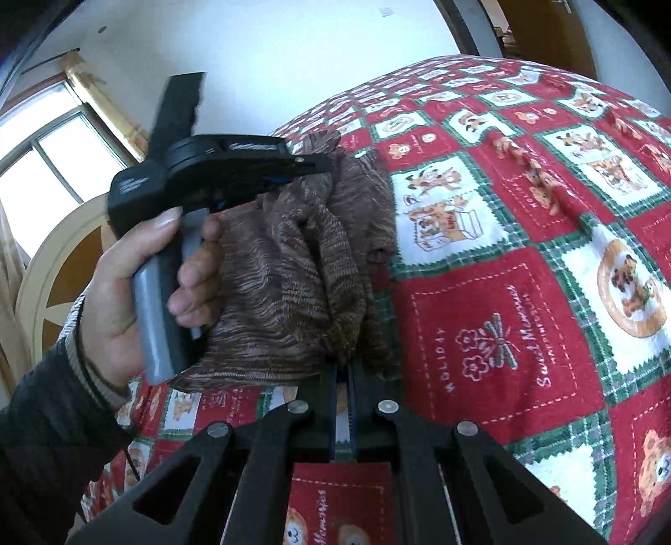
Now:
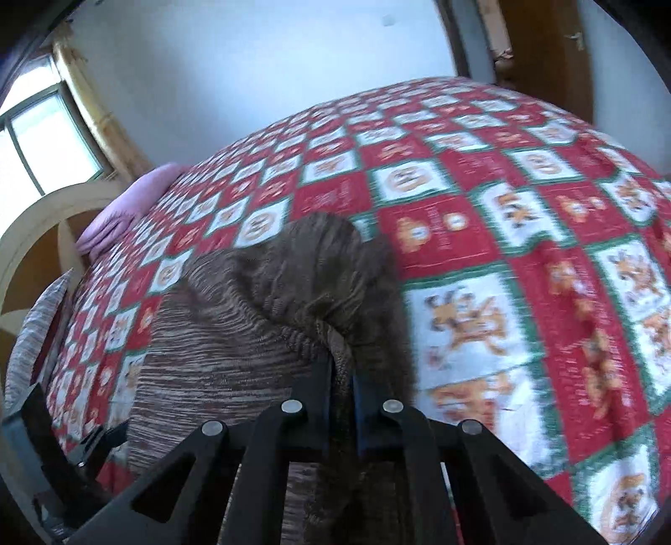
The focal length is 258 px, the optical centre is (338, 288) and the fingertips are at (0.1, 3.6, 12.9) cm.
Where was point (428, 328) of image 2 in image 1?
[406, 188]
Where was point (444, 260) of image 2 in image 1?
[419, 158]
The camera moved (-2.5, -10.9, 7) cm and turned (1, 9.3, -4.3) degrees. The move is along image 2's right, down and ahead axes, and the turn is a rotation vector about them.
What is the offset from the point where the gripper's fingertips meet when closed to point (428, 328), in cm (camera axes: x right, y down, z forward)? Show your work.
In image 1: (406, 188)
Lens distortion: too large to triangulate
Depth ≈ 15.6 cm
Right of the camera ≈ 5.7 cm
Down from the camera ≈ 2.6 cm
From the fingertips = (right, down, depth) − fingertips = (5.7, 2.6, 15.6) − (0.1, 3.6, 12.9) = (5.6, -1.0, 2.7) cm
Would the fingertips close on that exact spot? no
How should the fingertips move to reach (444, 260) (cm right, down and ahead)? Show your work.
In image 1: (419, 158)
Lens distortion: too large to triangulate
Depth ≈ 18.6 cm
Right of the camera ≈ 8.1 cm
Down from the camera ≈ -2.1 cm
From the fingertips = (right, down, depth) − fingertips = (8.1, -2.1, 18.6) − (0.1, 3.6, 12.9) = (8.0, -5.7, 5.7) cm
Would the fingertips close on that exact spot? no
